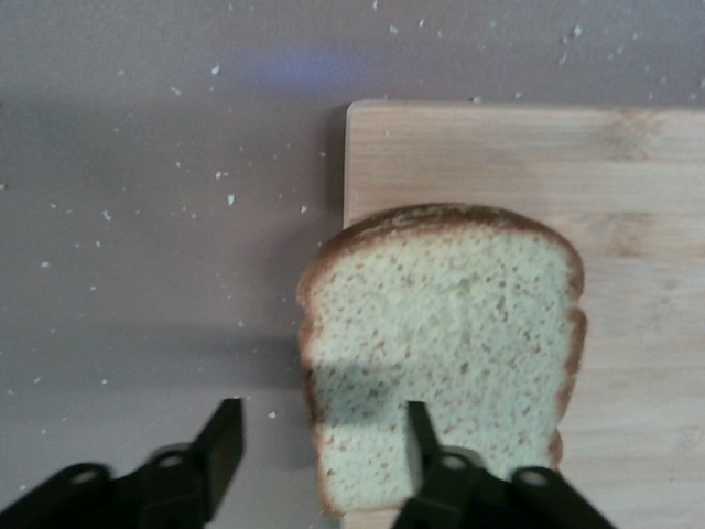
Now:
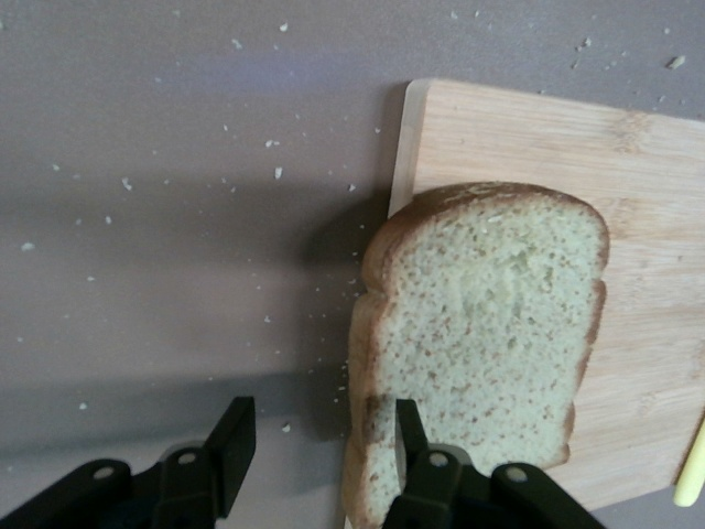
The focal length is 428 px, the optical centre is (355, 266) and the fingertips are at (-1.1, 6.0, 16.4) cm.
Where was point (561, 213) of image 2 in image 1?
[507, 240]
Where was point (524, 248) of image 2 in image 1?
[467, 276]
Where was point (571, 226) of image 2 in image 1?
[524, 254]
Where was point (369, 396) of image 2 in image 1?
[311, 405]
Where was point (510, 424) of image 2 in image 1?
[476, 445]
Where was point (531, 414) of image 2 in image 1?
[501, 437]
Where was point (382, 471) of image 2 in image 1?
[338, 468]
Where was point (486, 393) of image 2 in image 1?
[440, 413]
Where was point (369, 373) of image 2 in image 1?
[307, 385]
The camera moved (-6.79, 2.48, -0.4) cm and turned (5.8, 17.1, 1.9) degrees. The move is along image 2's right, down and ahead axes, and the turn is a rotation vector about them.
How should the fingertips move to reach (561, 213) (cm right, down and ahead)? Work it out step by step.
In image 1: (507, 240)
Lens distortion: small
With the camera's turn undone = (507, 240) rotated by (-5.8, -17.1, -1.9) degrees = (373, 281)
Parallax in x = 373 − 561 = -188 px
Pixels from centre = 373 − 355 = 18 px
Depth = (focal length × move right − pixels from centre × move ahead) ÷ parallax = (428 × (-6.79) − 18 × (-0.4)) ÷ (-188) = (-2906.12 − (-7.2)) ÷ (-188) = -2898.92 ÷ (-188) = 15.4 cm
Right of the camera = (x − centre x) × depth ÷ focal length = (561 − 355) × 15.4 ÷ 428 = 7.4 cm
Down from the camera = (y − centre y) × depth ÷ focal length = (213 − 266) × 15.4 ÷ 428 = -1.9 cm
Offset = (right, down, depth) − fingertips = (7.4, -1.9, 15.4) − (-1.1, 6.0, 16.4) = (8.5, -7.9, -1.0) cm
Between the fingers? no
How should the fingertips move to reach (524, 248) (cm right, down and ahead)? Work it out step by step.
In image 1: (467, 276)
Lens distortion: small
With the camera's turn undone = (467, 276) rotated by (-5.8, -17.1, -1.9) degrees = (338, 317)
Parallax in x = 338 − 524 = -186 px
Pixels from centre = 338 − 355 = -17 px
Depth = (focal length × move right − pixels from centre × move ahead) ÷ parallax = (428 × (-6.79) − (-17) × (-0.4)) ÷ (-186) = (-2906.12 − 6.8) ÷ (-186) = -2912.92 ÷ (-186) = 15.7 cm
Right of the camera = (x − centre x) × depth ÷ focal length = (524 − 355) × 15.7 ÷ 428 = 6.2 cm
Down from the camera = (y − centre y) × depth ÷ focal length = (248 − 266) × 15.7 ÷ 428 = -0.7 cm
Offset = (right, down, depth) − fingertips = (6.2, -0.7, 15.7) − (-1.1, 6.0, 16.4) = (7.3, -6.7, -0.7) cm
Between the fingers? no
